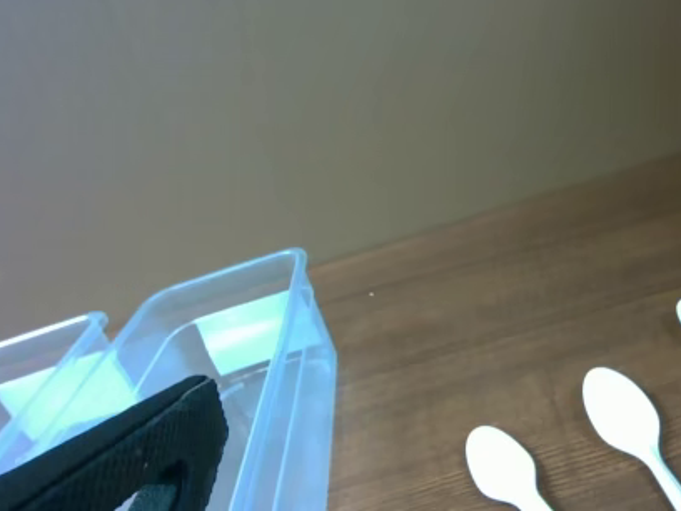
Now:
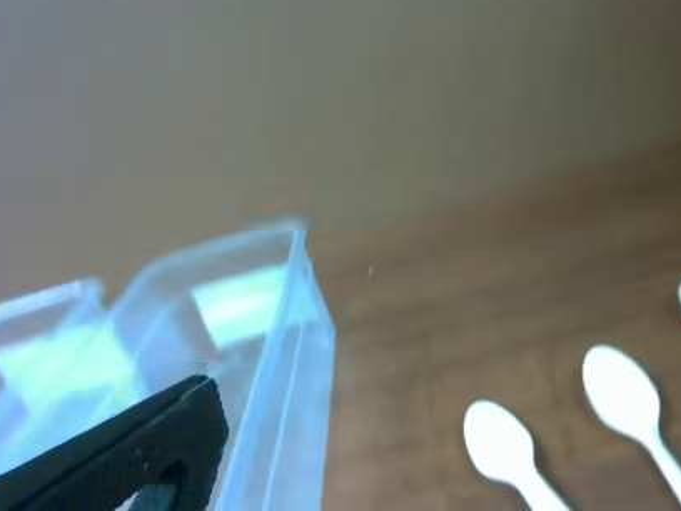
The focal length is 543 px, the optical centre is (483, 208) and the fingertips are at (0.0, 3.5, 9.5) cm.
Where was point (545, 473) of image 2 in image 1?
[547, 494]
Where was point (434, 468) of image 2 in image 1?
[437, 490]
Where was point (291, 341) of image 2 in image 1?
[293, 367]
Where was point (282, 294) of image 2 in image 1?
[284, 320]
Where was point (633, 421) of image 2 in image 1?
[633, 440]
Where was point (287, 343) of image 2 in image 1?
[290, 368]
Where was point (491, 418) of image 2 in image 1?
[493, 440]
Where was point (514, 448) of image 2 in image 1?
[516, 469]
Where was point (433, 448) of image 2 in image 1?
[435, 471]
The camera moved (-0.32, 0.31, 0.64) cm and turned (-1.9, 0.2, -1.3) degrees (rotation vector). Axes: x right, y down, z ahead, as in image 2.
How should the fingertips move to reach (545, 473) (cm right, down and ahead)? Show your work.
Same point in image 1: (547, 494)
Lens distortion: small
Corrected for the turn = (547, 494) rotated by (1.9, -0.2, 1.3) degrees = (538, 473)
Disparity in x = 538 - 545 = -7 px, too small to triangulate
Depth by eye ≈ 29.0 cm
Right of the camera = (x - centre x) · depth / focal length = (545 - 483) · 29.0 / 543 = 3.3 cm
Down from the camera = (y - centre y) · depth / focal length = (473 - 208) · 29.0 / 543 = 14.2 cm
Offset = (right, down, depth) - fingertips = (3.3, 14.2, 29.0) - (0.0, 3.5, 9.5) = (3.3, 10.7, 19.5) cm
Would closing now pinch that exact spot? no
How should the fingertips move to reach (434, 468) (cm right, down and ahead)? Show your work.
Same point in image 1: (437, 490)
Lens distortion: small
Corrected for the turn = (437, 490) rotated by (1.9, -0.2, 1.3) degrees = (430, 466)
Disparity in x = 430 - 434 = -4 px, too small to triangulate
Depth by eye ≈ 30.9 cm
Right of the camera = (x - centre x) · depth / focal length = (434 - 483) · 30.9 / 543 = -2.8 cm
Down from the camera = (y - centre y) · depth / focal length = (468 - 208) · 30.9 / 543 = 14.8 cm
Offset = (right, down, depth) - fingertips = (-2.8, 14.8, 30.9) - (0.0, 3.5, 9.5) = (-2.8, 11.3, 21.4) cm
Would closing now pinch that exact spot? no
